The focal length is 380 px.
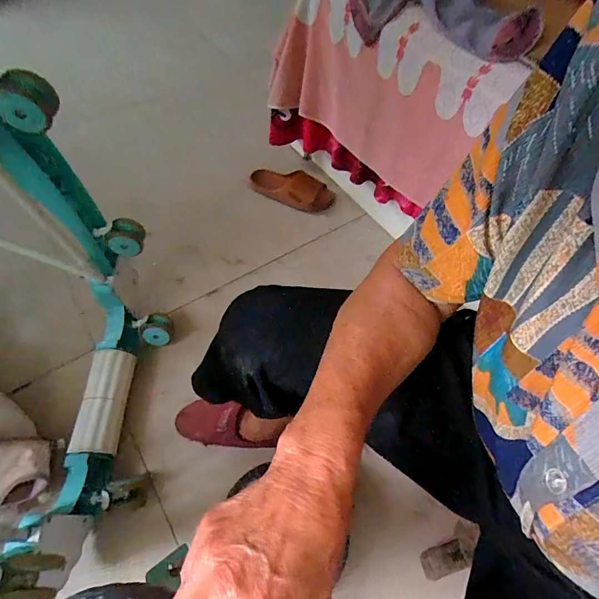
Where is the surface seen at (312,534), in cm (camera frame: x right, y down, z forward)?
(0.7, 12.8, 20.5)

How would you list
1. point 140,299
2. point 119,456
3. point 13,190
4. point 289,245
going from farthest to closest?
point 289,245 > point 140,299 > point 119,456 > point 13,190

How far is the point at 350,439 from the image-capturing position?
240 mm

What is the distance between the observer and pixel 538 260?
9.65 inches

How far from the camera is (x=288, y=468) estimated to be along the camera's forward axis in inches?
9.18

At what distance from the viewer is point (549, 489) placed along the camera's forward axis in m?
0.248

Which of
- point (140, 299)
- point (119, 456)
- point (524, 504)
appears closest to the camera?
point (524, 504)

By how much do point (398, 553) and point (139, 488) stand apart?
443 mm

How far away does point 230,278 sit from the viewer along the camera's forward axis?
88.7 cm

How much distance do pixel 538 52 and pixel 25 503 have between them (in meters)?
1.062

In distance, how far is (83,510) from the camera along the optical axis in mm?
573

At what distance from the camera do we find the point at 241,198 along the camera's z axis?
1003mm

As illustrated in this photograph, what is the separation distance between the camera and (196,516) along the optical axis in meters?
0.612

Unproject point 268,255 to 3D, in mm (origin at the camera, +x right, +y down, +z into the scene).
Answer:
(-78, -109, 931)

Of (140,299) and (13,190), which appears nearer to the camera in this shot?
(13,190)

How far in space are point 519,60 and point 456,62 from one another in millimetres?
92

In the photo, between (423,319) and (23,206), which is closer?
(423,319)

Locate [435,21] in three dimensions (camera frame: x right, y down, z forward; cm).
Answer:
(23.7, -48.6, 65.6)

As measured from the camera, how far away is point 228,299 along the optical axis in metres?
0.875

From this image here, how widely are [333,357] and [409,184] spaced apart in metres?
0.590

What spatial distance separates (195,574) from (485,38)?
771 mm

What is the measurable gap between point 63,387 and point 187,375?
0.910ft
